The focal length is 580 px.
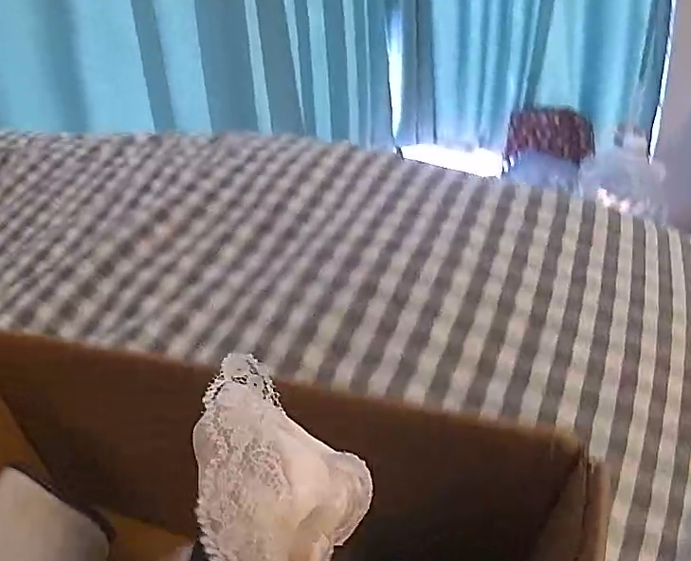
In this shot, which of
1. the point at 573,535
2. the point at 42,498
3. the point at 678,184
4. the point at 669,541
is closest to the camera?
the point at 573,535

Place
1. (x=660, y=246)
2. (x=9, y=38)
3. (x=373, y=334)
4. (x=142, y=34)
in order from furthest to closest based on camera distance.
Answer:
(x=142, y=34) → (x=9, y=38) → (x=660, y=246) → (x=373, y=334)

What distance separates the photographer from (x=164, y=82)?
40.67 inches

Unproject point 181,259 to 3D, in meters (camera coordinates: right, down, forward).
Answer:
(-0.102, -0.015, 0.360)

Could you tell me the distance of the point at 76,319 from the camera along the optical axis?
1.043 ft

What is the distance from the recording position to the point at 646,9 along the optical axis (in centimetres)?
160.1

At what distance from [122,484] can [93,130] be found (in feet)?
2.950

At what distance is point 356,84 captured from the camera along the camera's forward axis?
69.93 inches

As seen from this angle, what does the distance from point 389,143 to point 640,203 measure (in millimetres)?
1073

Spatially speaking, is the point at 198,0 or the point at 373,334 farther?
the point at 198,0

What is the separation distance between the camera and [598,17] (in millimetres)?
1707

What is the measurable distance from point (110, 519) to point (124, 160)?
1.259ft

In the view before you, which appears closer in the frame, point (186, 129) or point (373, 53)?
point (186, 129)

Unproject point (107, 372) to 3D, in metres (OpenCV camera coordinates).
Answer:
(-0.073, 0.027, 0.168)

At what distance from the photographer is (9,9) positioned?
0.722 m

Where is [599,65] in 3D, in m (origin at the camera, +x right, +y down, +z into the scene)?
(0.876, -0.775, 1.799)

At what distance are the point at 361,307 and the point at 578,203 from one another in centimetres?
17.7

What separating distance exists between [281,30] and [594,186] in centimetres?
81.1

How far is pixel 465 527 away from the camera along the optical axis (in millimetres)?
156

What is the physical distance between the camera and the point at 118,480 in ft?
0.663

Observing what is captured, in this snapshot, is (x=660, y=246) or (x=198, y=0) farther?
(x=198, y=0)

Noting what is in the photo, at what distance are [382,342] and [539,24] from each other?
1886 mm

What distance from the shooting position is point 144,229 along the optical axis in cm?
39.5
